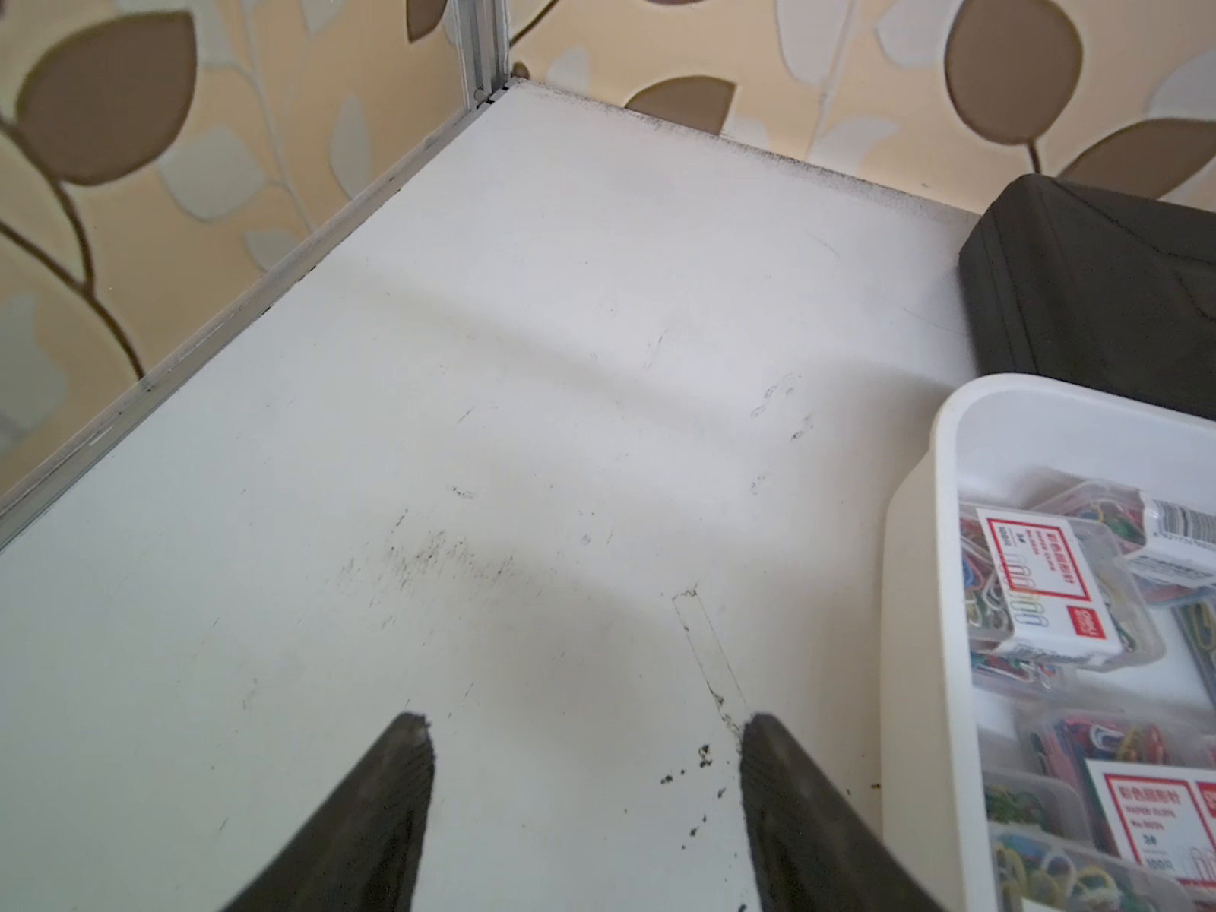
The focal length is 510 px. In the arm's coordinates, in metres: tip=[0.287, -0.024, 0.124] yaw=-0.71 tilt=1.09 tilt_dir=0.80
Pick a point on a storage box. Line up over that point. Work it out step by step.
Storage box: pixel (1024, 435)
Spot straight below the gripper: (555, 790)
Gap right in the picture ~ 0.197 m
Gap up in the picture ~ 0.122 m
Picture right, in the arm's axes = (cos(yaw), sin(yaw)) = (cos(-0.71), sin(-0.71)) = (0.758, -0.652)
Picture up, in the arm's axes = (-sin(yaw), cos(yaw)) = (0.652, 0.758)
Move = gap right * picture right + gap up * picture up = 0.197 * (0.758, -0.652) + 0.122 * (0.652, 0.758) = (0.229, -0.036) m
New position = tip + move = (0.287, -0.024) + (0.229, -0.036) = (0.516, -0.060) m
Length of the move = sqrt(0.229**2 + (-0.036)**2) = 0.232 m
Lined up to begin with (within 0.02 m)? 0.232 >= 0.02, so no
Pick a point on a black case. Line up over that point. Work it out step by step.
Black case: pixel (1140, 299)
Spot straight below the gripper: (555, 790)
Gap right in the picture ~ 0.288 m
Gap up in the picture ~ 0.199 m
Picture right, in the arm's axes = (cos(yaw), sin(yaw)) = (cos(-0.71), sin(-0.71)) = (0.758, -0.652)
Picture up, in the arm's axes = (-sin(yaw), cos(yaw)) = (0.652, 0.758)
Move = gap right * picture right + gap up * picture up = 0.288 * (0.758, -0.652) + 0.199 * (0.652, 0.758) = (0.348, -0.037) m
New position = tip + move = (0.287, -0.024) + (0.348, -0.037) = (0.635, -0.061) m
Length of the move = sqrt(0.348**2 + (-0.037)**2) = 0.350 m
Lined up to begin with (within 0.02 m)? 0.350 >= 0.02, so no
